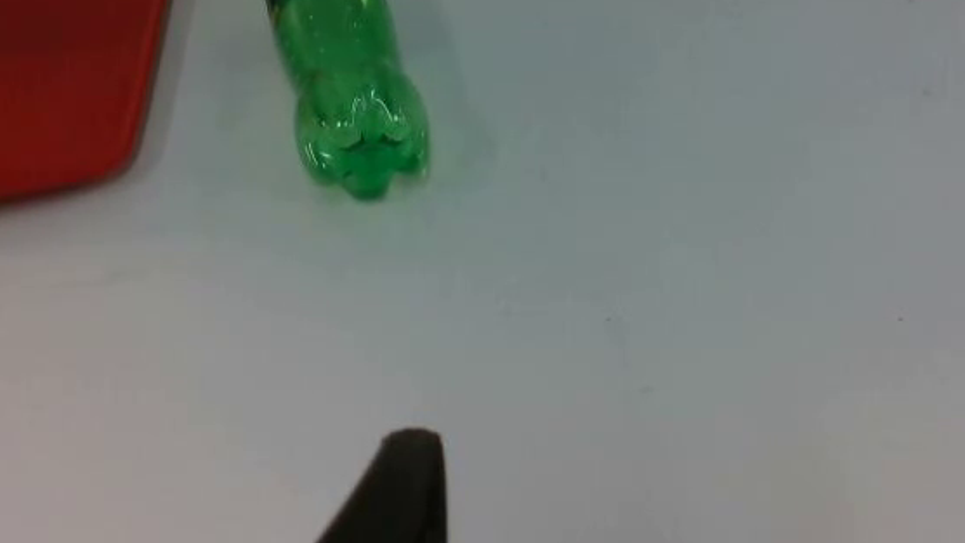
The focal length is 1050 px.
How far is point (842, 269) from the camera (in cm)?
47.5
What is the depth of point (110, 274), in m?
0.477
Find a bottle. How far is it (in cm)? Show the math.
Location: (360, 108)
Opposite edges: (278, 44), (388, 7)
Size in the image = √((388 − 278)² + (44 − 7)²) = 116 px
Real size ≈ 5.7 cm
Depth = focal length × real size ÷ size in the image = 1050 × 5.7 ÷ 116 = 51.6 cm
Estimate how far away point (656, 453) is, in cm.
41.9
